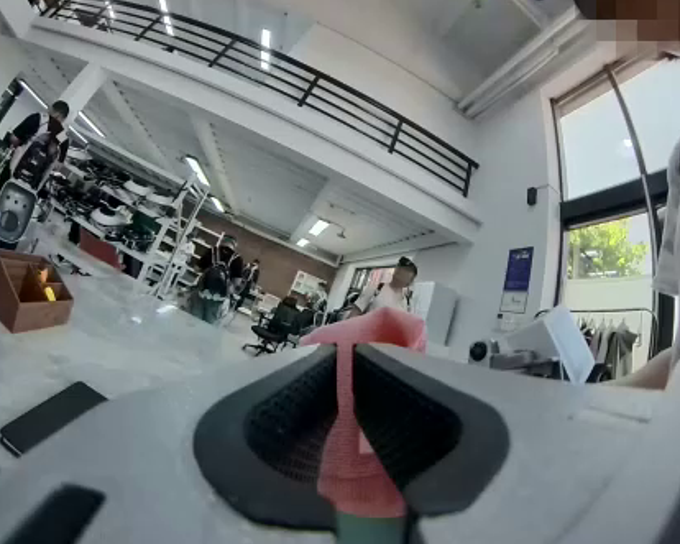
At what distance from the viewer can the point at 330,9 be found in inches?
98.39

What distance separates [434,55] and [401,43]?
0.575 metres

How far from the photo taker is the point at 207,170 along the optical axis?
4.272 meters

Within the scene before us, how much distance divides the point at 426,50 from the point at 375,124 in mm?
1727

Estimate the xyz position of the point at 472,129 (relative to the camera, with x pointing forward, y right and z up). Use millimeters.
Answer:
(3507, 2319, 2393)

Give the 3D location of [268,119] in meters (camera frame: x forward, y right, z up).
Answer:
(2.375, -0.818, 1.680)

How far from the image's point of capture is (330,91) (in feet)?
9.042

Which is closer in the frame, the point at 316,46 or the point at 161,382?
the point at 161,382

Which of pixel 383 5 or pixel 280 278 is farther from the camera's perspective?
pixel 280 278

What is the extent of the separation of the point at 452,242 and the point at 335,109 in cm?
255.3

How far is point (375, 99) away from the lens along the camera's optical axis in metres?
2.978

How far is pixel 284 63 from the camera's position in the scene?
259.6 centimetres

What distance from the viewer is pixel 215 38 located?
2305mm

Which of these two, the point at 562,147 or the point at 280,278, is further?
the point at 280,278

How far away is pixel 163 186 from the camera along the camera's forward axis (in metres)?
2.305

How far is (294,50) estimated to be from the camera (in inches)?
104.63

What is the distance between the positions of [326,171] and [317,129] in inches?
20.01
